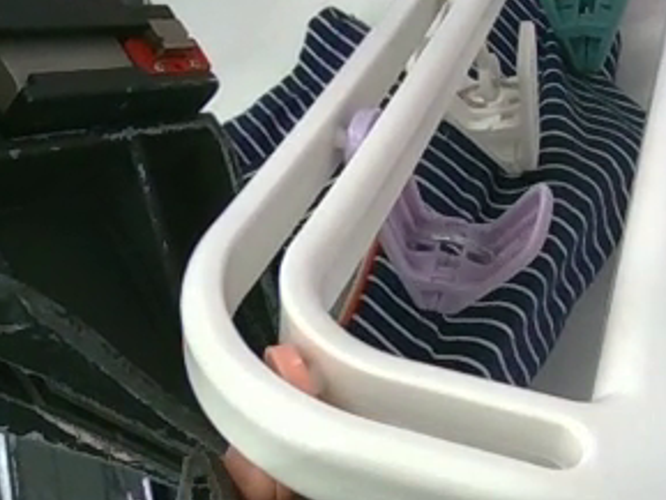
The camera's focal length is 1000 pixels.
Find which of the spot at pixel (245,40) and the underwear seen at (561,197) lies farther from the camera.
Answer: the spot at pixel (245,40)
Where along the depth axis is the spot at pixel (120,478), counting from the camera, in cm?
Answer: 37 cm
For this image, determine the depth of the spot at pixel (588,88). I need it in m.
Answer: 0.34 m
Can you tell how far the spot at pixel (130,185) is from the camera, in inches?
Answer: 7 in
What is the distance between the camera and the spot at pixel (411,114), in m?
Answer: 0.16 m
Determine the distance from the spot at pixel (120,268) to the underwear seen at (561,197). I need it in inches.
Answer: 7 in
